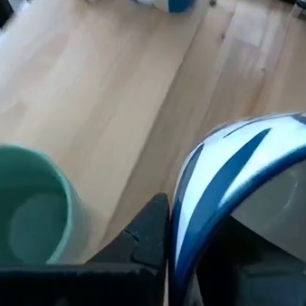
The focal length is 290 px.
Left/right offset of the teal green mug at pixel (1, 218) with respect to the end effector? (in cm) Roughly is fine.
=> left: 14 cm
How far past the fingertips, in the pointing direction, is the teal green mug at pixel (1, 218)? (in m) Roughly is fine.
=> roughly 0.11 m
